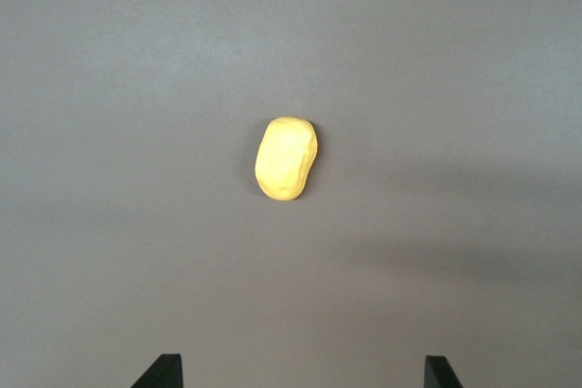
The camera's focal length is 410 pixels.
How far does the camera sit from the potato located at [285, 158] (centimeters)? 43.9
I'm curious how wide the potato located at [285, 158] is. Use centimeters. 6.1
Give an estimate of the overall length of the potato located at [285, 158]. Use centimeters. 9.4
